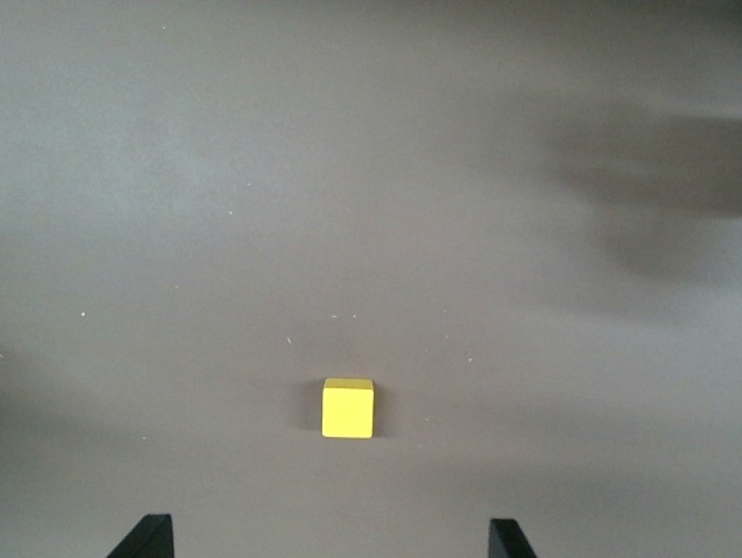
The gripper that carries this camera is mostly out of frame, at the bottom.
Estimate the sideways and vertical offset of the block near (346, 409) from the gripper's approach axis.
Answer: Go 1.0 cm left and 5.5 cm down.
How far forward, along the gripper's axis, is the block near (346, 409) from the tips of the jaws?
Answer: 36.2 cm or so.
